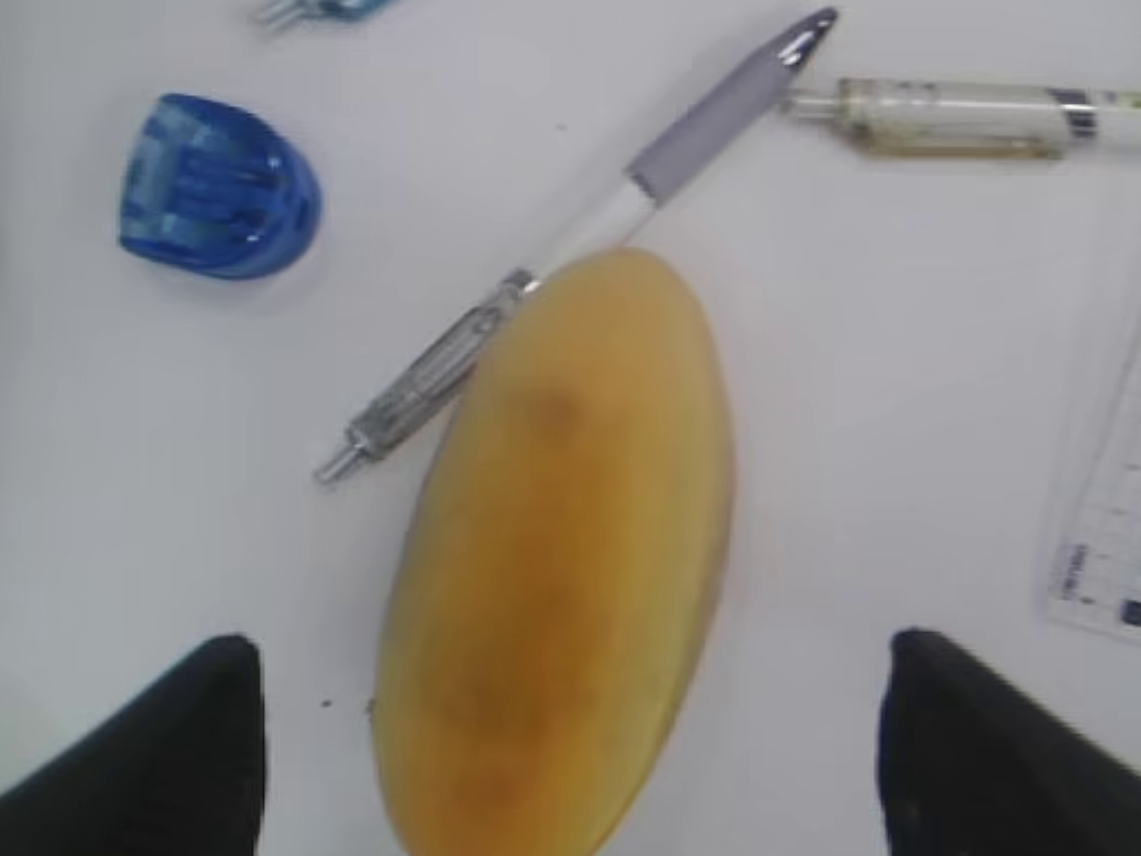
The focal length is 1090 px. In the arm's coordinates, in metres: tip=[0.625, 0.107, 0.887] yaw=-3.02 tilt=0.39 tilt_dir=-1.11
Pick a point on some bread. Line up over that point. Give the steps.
Bread: pixel (550, 572)
Spot straight below the gripper: (614, 613)
Offset right in the picture ~ -0.010 m
Offset up in the picture ~ 0.007 m
Picture right, in the arm's axes = (cos(yaw), sin(yaw)) = (cos(-3.02), sin(-3.02)) = (-0.993, -0.121)
Picture up, in the arm's axes = (-sin(yaw), cos(yaw)) = (0.121, -0.993)
Move = offset right * picture right + offset up * picture up = -0.010 * (-0.993, -0.121) + 0.007 * (0.121, -0.993) = (0.011, -0.006) m
Target = tip + move = (0.625, 0.107) + (0.011, -0.006) = (0.636, 0.101) m
Distance to move = sqrt(0.011**2 + (-0.006)**2) = 0.013 m
Lined up to begin with (within 0.02 m)? 0.013 < 0.02, so yes
